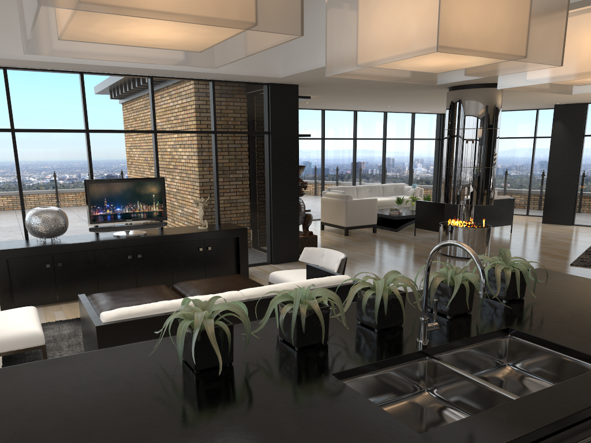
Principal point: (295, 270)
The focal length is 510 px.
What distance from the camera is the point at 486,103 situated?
7755 mm

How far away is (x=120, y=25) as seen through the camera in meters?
1.16

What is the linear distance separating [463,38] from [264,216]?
6645 mm

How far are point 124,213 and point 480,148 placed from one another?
5385mm

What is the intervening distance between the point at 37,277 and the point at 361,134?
953cm

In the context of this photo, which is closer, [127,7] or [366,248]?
[127,7]

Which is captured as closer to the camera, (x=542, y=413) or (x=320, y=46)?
(x=542, y=413)

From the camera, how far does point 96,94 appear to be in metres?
6.44

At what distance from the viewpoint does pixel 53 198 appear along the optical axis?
6.44 m

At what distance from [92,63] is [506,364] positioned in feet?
18.2

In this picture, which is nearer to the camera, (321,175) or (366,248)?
(366,248)

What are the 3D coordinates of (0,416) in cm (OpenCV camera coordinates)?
(-83, 41, 143)

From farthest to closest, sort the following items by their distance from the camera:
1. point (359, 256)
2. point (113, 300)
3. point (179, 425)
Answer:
point (359, 256)
point (113, 300)
point (179, 425)

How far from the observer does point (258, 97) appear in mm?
7526

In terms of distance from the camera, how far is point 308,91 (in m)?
8.63

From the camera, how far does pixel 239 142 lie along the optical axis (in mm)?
7521

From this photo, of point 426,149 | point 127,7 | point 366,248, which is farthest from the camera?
point 426,149

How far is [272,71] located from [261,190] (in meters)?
1.76

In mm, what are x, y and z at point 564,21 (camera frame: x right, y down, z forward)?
(833, -770, 1576)

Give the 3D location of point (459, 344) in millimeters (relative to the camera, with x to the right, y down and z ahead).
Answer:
(633, 286, 1971)

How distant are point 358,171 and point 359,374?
40.1 feet

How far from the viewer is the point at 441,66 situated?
178 centimetres

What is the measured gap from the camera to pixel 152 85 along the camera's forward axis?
6706 millimetres
